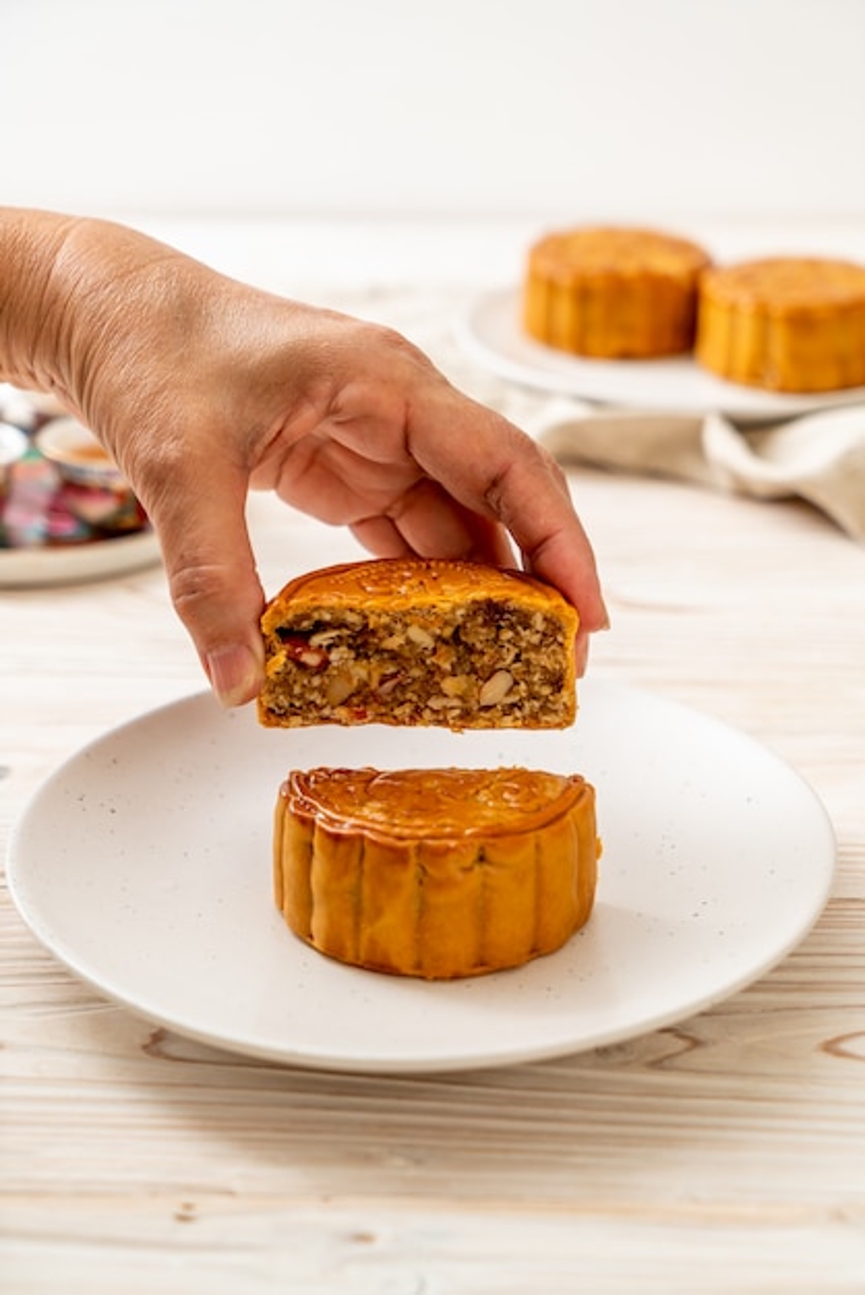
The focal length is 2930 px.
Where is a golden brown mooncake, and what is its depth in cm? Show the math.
Location: (435, 867)
Opposite edges: (274, 863), (597, 867)
Size in the image = sqrt((597 - 274)^2 + (867 - 863)^2) = 323 px
Physical size: about 7.5 cm
Depth = focal length * physical size / size in the image = 2930 * 7.5 / 323 = 68.0 cm
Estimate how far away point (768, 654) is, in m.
0.907
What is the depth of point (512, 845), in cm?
67.9
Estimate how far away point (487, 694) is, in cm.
72.6
